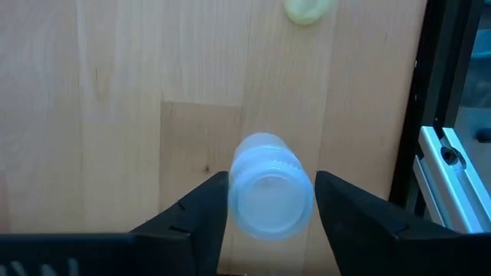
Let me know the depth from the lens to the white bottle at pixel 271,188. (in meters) about 0.089 meters
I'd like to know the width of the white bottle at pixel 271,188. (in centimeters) about 3.0 centimeters
